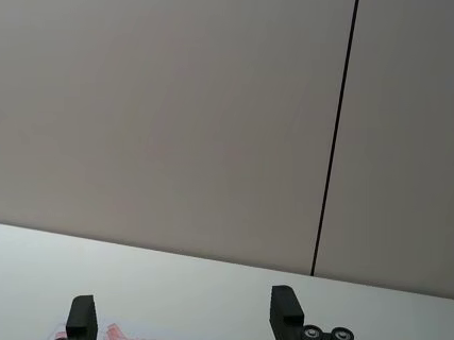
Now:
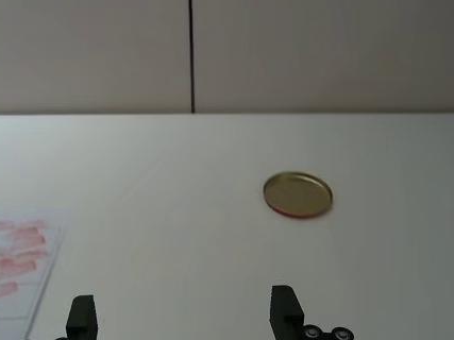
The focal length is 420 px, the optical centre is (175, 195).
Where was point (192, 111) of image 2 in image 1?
[312, 273]
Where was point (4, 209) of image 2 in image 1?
[164, 330]
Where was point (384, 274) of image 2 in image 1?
out of view
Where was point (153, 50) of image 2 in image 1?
[289, 221]
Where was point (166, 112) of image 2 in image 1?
[289, 270]
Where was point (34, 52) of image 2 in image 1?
[195, 208]
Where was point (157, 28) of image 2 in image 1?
[296, 206]
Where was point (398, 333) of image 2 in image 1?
out of view
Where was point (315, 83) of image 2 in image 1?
[424, 268]
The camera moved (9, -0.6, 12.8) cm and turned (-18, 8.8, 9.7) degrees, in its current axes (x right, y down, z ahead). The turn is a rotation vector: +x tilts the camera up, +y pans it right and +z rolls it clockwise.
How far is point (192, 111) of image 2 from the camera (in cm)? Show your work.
Match in image 1: (312, 273)
Lens distortion: small
Corrected for the turn = (312, 273) rotated by (18, -8.8, -9.7) degrees = (243, 122)
Shift in x = 243 - 192 = 51 px
Pixels from centre = 243 - 175 = 68 px
Depth = (focal length · move right - pixels from centre · move ahead) / shift = (420 · 9 - 68 · 12.8) / 51 = (3780 - 870.4) / 51 = 2909.6 / 51 = 57.1 cm
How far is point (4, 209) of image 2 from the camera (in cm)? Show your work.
Match in image 1: (164, 330)
Lens distortion: small
Corrected for the turn = (164, 330) rotated by (18, -8.8, -9.7) degrees = (112, 200)
Shift in x = 112 - 4 = 108 px
Pixels from centre = 112 - 175 = -63 px
Depth = (focal length · move right - pixels from centre · move ahead) / shift = (420 · 9 - (-63) · 12.8) / 108 = (3780 - (-806.4)) / 108 = 4586.4 / 108 = 42.5 cm
